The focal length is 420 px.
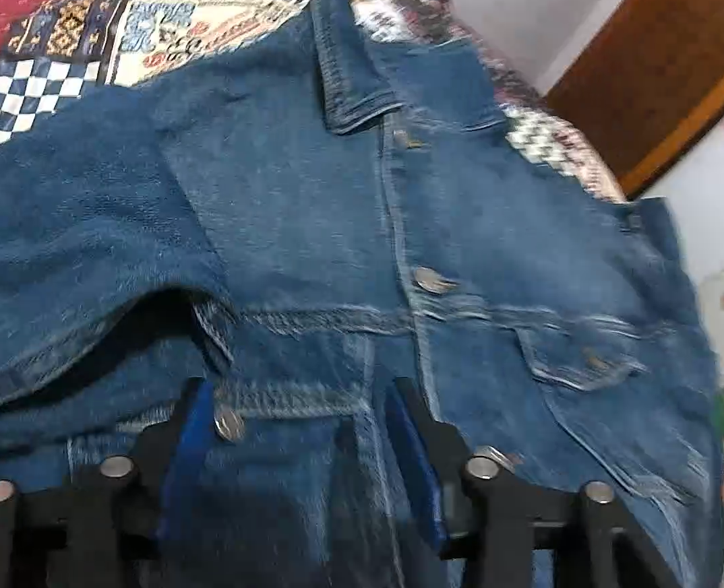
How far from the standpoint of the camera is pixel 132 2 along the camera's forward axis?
216mm

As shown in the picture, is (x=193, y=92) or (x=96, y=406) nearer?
(x=96, y=406)

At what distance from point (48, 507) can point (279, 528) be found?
83 mm

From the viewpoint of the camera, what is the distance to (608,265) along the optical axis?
1.062ft

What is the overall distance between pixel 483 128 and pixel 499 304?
6.01 inches

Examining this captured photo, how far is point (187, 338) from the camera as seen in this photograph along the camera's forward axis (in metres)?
0.14

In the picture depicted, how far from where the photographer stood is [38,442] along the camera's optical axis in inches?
4.07

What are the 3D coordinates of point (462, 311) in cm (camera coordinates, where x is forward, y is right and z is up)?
(21.2, 5.3, -0.9)

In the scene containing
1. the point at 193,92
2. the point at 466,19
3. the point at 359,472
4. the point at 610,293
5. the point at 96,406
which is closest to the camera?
the point at 96,406

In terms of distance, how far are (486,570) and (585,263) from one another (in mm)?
317

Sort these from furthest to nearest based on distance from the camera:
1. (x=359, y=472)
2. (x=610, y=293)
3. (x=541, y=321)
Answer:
(x=610, y=293) → (x=541, y=321) → (x=359, y=472)

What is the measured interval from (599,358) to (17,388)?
314mm

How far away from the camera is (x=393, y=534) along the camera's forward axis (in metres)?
0.13

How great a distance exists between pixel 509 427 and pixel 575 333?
0.11m

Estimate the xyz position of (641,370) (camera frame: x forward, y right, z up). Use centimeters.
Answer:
(25.7, 21.4, -5.7)

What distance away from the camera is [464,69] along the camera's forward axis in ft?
0.97

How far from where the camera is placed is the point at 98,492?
5.8 cm

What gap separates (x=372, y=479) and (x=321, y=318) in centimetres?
6.9

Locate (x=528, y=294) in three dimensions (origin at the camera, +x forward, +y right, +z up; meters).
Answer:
(0.251, 0.108, -0.001)

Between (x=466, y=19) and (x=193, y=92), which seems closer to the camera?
(x=193, y=92)

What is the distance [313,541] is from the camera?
4.82 inches

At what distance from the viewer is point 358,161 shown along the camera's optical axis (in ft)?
0.75

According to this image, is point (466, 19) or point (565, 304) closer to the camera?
point (565, 304)
